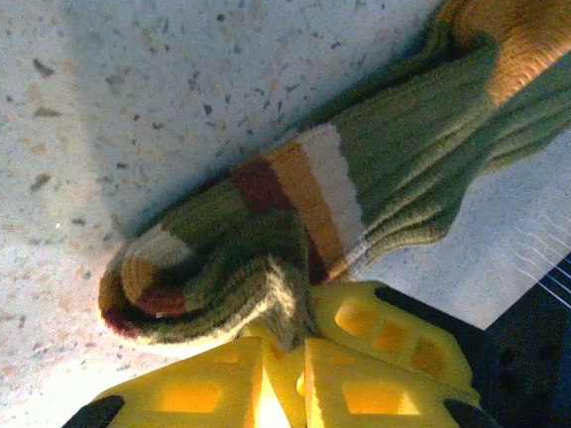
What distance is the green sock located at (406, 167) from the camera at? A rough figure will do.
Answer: 5in
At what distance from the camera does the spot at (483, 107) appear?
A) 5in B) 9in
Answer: A)
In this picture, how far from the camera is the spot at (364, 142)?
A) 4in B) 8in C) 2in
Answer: A)
